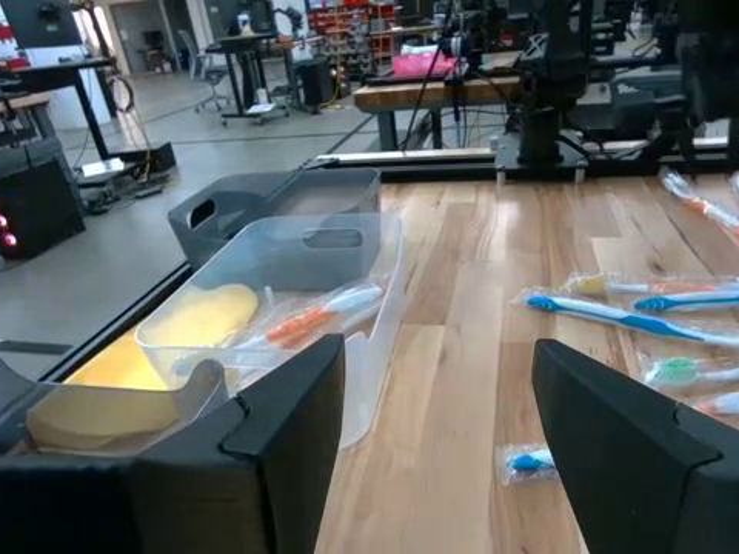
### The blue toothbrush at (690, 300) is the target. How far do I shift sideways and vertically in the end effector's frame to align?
221 mm to the right, 93 mm down

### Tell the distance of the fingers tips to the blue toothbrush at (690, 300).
361 mm

